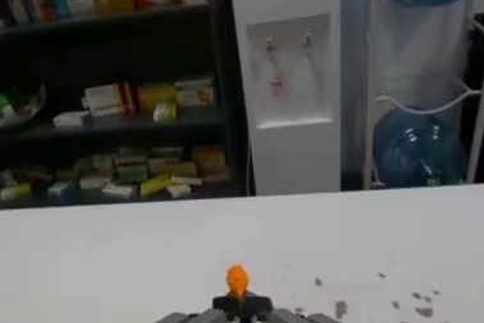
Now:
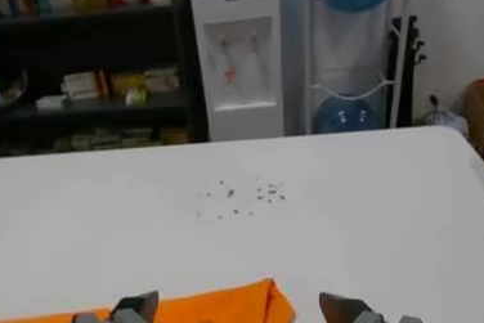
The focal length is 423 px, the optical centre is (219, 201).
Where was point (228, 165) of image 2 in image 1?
[324, 244]
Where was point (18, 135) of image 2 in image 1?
[36, 155]
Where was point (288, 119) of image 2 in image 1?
[346, 138]
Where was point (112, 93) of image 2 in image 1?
[138, 107]
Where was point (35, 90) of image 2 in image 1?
[53, 105]
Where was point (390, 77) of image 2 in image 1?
[475, 87]
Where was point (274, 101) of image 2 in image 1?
[331, 116]
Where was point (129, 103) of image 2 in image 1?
[157, 119]
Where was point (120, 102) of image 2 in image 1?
[147, 118]
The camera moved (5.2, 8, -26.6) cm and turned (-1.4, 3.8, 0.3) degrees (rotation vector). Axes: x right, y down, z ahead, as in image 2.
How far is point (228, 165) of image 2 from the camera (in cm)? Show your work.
In image 1: (324, 244)
Lens distortion: small
Corrected for the turn = (324, 244) rotated by (1.4, -3.8, -0.3) degrees = (295, 233)
Disparity in y = 233 - 165 = 68 px
Pixels from centre = 233 - 201 = 32 px
Depth = (focal length * move down - pixels from centre * move ahead) / disparity = (423 * 8 - 32 * (-26.6)) / 68 = (3384 - (-851.2)) / 68 = 4235.2 / 68 = 62.3 cm
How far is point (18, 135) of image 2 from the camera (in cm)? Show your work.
In image 1: (36, 155)
Lens distortion: small
Corrected for the turn = (36, 155) rotated by (1.4, -3.8, -0.3) degrees = (1, 144)
Disparity in x = 1 - 18 = -17 px
Pixels from centre = 1 - 219 = -218 px
Depth = (focal length * move right - pixels from centre * move ahead) / disparity = (423 * 5.2 - (-218) * (-26.6)) / (-17) = (2199.6 - 5798.8) / (-17) = -3599.2 / (-17) = 211.7 cm
